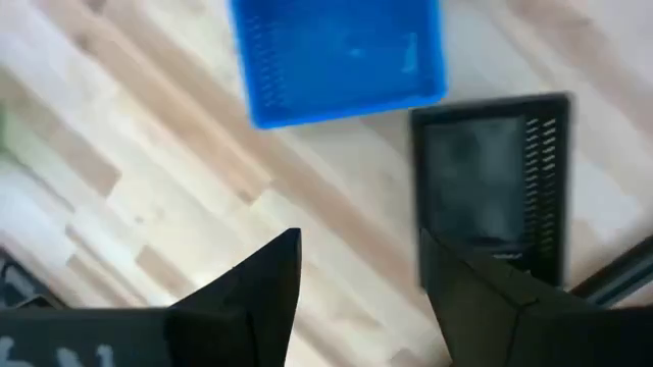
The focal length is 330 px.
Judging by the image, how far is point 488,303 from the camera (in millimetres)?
67

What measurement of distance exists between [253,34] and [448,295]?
26.1cm

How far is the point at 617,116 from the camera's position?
0.925 feet

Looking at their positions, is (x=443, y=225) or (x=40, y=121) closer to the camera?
(x=443, y=225)

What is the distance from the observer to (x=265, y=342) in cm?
6.7

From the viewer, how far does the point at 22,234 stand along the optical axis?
1.503ft

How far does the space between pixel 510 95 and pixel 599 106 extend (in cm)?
7.3

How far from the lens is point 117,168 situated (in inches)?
15.81

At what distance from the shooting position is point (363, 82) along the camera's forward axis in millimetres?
313

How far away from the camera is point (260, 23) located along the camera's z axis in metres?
0.29

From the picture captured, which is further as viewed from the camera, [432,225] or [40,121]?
[40,121]

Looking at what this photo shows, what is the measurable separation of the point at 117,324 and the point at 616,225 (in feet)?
1.27

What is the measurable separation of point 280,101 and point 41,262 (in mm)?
434

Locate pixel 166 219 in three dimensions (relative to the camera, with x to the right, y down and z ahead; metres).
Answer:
(-0.201, 0.043, 0.403)

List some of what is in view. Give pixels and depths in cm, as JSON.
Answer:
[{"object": "black basket", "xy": [495, 189], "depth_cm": 28.9}, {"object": "blue basket", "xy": [337, 51], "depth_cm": 31.2}]

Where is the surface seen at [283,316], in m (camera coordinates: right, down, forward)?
(-0.012, 0.032, 0.081)

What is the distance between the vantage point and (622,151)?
28.6 centimetres

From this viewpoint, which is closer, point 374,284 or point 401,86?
point 401,86
